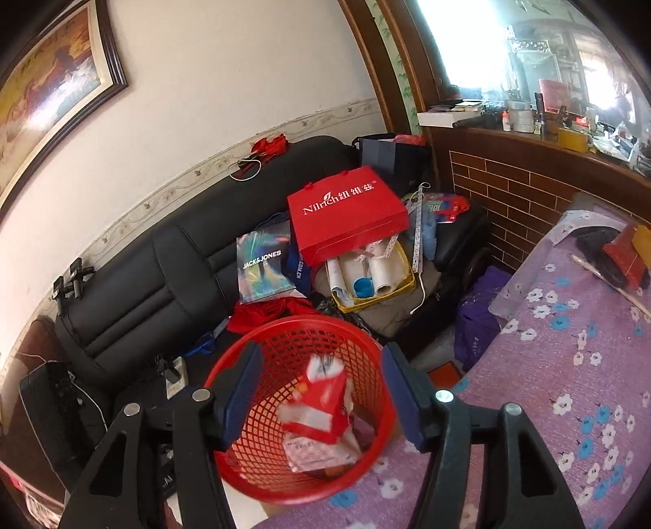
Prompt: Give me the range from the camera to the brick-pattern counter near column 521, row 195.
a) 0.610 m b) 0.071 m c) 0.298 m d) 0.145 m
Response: a

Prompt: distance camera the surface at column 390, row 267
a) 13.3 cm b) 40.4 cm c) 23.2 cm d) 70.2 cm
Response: d

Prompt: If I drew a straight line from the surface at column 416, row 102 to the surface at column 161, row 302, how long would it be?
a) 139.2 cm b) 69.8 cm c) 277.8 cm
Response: a

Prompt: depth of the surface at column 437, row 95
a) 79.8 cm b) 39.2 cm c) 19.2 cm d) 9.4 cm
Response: a

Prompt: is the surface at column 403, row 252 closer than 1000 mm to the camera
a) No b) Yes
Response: b

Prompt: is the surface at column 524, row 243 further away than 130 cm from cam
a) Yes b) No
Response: b

